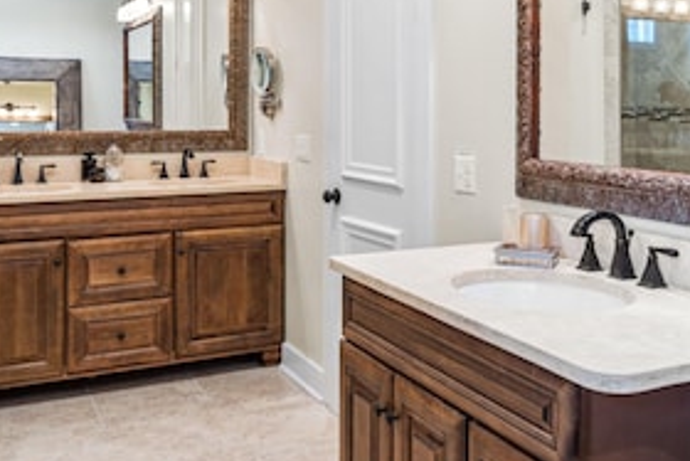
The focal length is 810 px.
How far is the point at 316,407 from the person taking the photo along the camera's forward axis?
3.60 meters

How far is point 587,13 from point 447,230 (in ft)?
2.99

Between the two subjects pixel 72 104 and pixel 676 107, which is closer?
pixel 676 107

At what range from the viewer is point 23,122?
401cm

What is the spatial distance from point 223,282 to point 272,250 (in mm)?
268

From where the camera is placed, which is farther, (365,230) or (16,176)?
(16,176)

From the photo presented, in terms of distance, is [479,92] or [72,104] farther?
[72,104]

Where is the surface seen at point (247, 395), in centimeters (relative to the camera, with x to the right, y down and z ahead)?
(-41, 70, 376)

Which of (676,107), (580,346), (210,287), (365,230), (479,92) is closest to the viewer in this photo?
(580,346)

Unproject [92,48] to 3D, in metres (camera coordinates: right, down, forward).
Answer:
(-1.24, -0.91, 4.07)

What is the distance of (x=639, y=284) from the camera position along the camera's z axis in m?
1.75

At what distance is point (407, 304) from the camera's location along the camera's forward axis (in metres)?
1.78

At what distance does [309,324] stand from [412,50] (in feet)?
4.94

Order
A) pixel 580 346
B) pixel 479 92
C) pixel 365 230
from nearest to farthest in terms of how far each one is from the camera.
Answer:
pixel 580 346, pixel 479 92, pixel 365 230

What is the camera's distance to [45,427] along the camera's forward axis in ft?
11.4

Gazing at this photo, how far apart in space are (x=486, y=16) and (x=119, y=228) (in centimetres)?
206

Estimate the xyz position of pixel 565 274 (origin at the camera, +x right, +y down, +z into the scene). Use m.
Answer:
(0.52, 0.10, 1.90)

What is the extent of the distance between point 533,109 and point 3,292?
2.44 m

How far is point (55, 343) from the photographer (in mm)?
3690

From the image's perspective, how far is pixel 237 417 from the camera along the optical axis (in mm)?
3504

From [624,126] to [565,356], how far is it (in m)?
0.80

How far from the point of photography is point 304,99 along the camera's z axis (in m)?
3.73

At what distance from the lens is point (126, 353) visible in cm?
381
